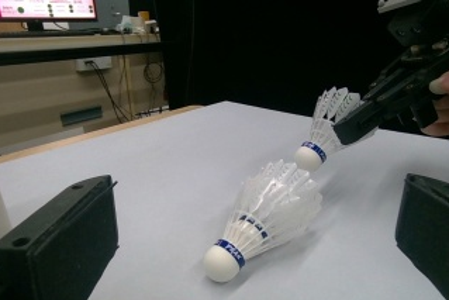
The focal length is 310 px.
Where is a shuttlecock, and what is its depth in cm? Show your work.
Position in the image: (279, 200)
Edge pixels: (237, 198), (275, 246)
Size in pixels = √((275 − 237)² + (246 − 198)²) = 61 px
True size ≈ 4.8 cm
Distance = focal length × true size / size in pixels = 310 × 4.8 / 61 = 24.4 cm
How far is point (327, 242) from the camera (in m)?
0.26
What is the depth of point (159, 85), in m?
1.81
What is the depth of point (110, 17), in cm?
231.1
